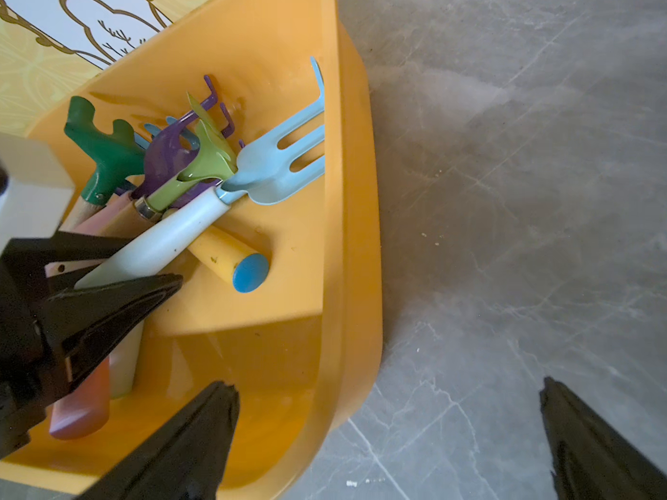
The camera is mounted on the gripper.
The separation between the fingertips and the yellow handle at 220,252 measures 6.2 in.
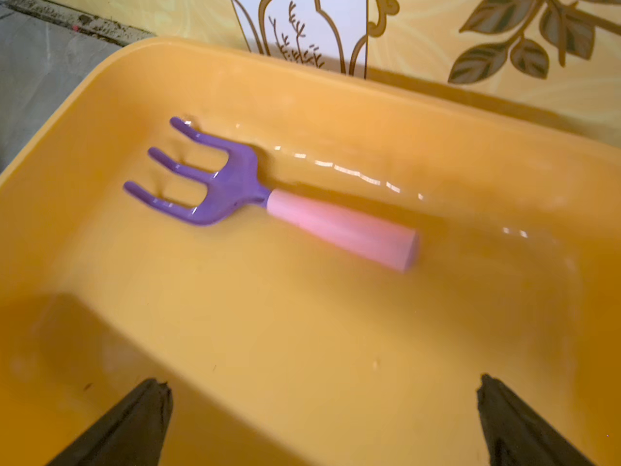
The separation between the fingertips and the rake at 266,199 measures 5.9 in.
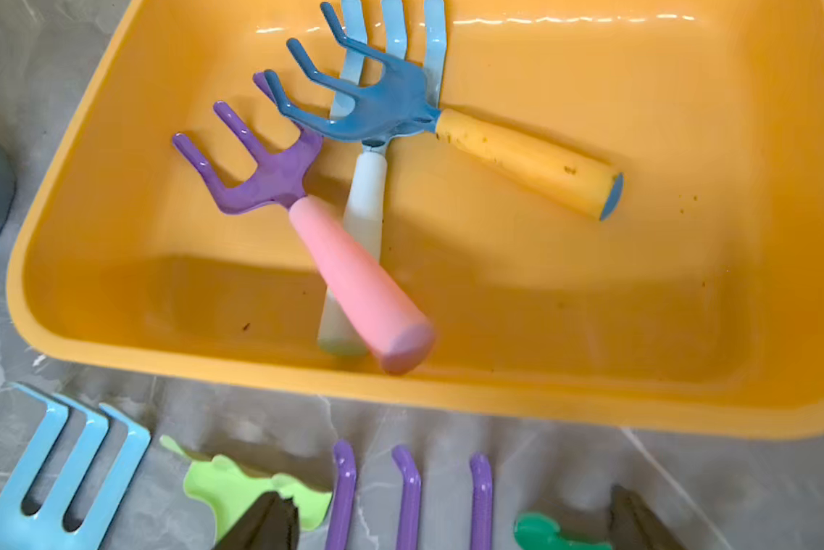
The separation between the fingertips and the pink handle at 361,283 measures 4.6 in.
